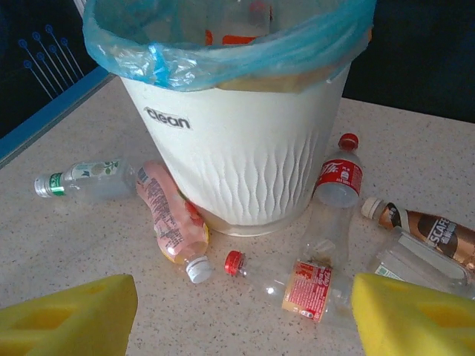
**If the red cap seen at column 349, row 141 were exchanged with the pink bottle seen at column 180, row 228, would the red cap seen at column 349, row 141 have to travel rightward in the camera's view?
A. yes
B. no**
B. no

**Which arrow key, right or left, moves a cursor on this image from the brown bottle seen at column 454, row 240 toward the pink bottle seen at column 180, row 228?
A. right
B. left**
B. left

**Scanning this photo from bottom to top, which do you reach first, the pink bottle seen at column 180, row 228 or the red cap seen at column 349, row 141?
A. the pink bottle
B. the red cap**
A. the pink bottle

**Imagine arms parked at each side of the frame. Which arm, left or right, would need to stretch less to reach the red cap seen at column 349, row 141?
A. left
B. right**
B. right

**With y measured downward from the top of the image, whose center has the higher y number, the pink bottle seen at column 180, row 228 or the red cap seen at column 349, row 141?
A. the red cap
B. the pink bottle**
B. the pink bottle

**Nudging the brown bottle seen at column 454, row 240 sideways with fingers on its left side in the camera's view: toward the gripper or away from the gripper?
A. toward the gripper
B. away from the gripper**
B. away from the gripper

